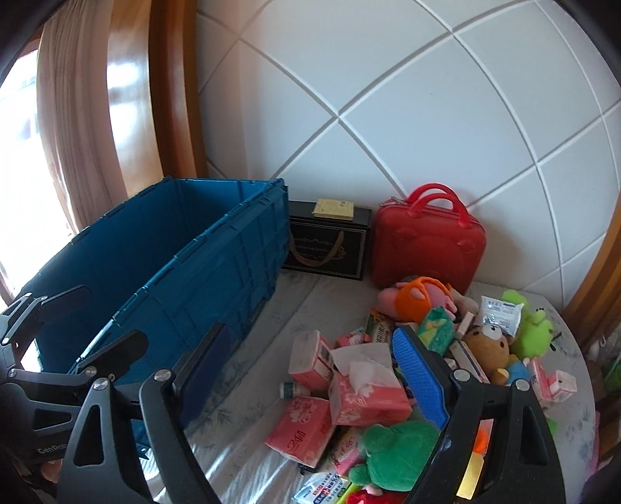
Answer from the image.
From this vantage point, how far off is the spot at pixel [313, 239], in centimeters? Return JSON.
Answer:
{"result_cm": 63.1}
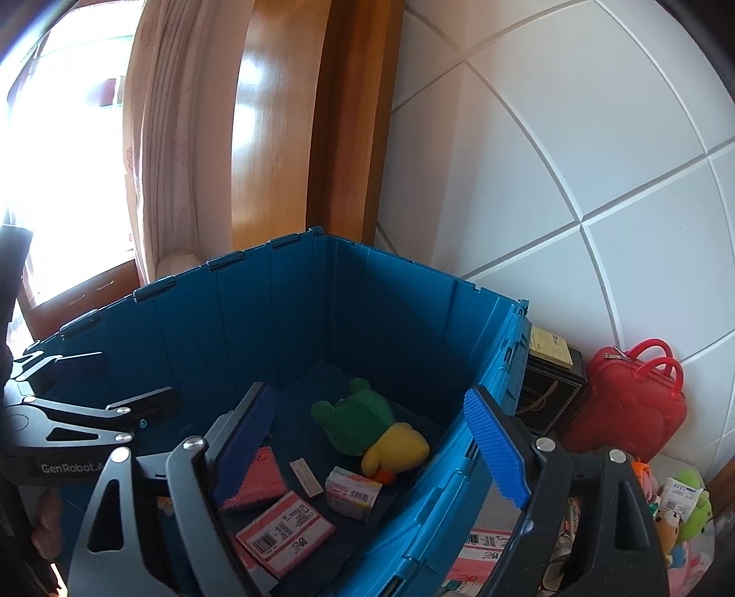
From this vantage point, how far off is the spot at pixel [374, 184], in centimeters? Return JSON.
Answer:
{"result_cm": 54.1}
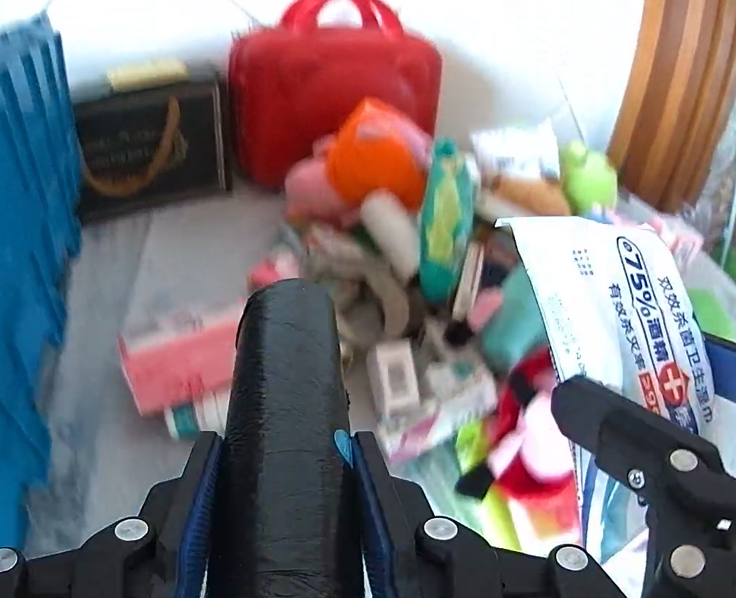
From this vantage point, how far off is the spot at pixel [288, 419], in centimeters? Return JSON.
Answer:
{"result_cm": 10.2}
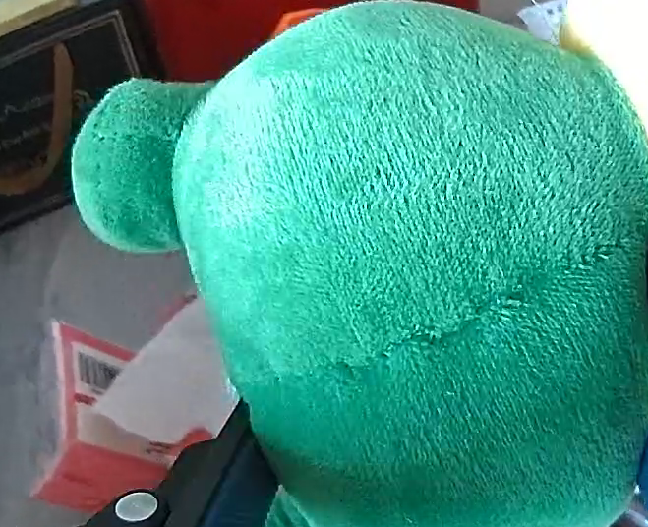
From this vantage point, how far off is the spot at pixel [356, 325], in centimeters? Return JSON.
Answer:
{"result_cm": 8.7}
